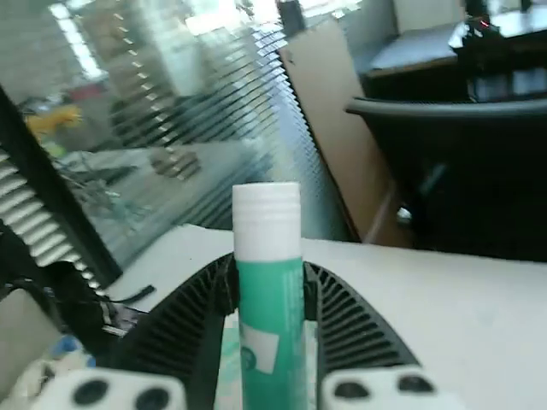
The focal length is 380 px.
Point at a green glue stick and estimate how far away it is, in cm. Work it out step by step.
Location: (267, 208)
Edge pixels: (240, 298), (302, 295)
Apparent size = √((302 − 240)² + (298 − 295)²) = 62 px
Real size ≈ 2.0 cm
Distance from the camera = focal length × real size / apparent size = 380 × 2.0 / 62 = 12.3 cm
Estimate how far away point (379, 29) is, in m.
1.519
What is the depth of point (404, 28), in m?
1.641
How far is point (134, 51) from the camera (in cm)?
77.9
